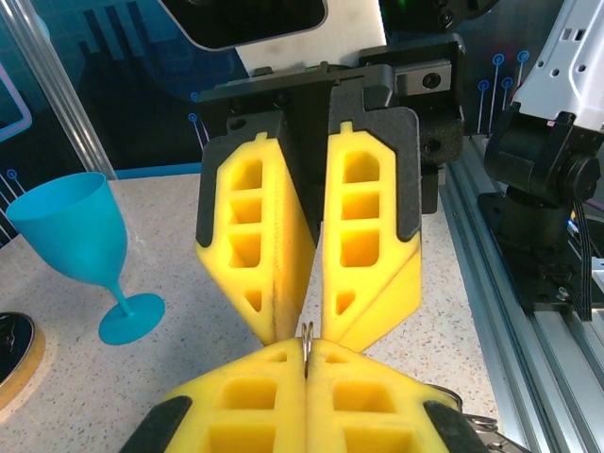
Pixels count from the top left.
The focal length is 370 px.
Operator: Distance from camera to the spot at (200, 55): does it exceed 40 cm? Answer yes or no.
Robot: Yes
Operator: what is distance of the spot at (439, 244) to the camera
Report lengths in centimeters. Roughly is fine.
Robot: ~43 cm
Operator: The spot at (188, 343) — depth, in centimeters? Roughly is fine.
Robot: ~38 cm
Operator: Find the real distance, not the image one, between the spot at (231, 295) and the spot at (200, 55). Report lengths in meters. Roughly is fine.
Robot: ~0.66 m
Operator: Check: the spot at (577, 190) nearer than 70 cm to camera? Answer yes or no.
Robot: Yes
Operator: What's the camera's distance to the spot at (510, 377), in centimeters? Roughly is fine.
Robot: ~30 cm
